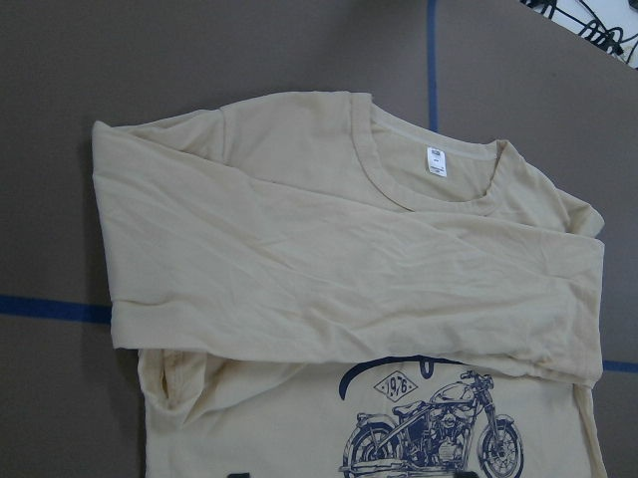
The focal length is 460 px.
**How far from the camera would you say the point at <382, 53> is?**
About 407mm.

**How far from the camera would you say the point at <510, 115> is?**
About 477mm.

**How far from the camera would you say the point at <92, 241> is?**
About 264mm.

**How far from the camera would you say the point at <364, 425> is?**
About 321mm.

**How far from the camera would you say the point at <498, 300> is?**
About 396mm.

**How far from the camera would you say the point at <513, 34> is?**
About 512mm.

